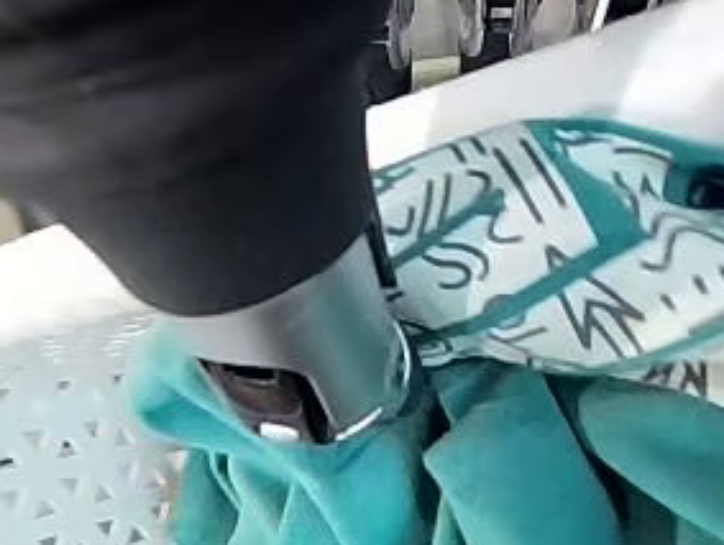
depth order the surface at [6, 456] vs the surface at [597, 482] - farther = The surface at [6, 456].
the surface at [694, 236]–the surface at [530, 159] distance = 2.2 centimeters.
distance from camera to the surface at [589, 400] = 10.0 centimeters.
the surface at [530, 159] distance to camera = 10.0 centimeters.
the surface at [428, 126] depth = 11.2 centimeters.
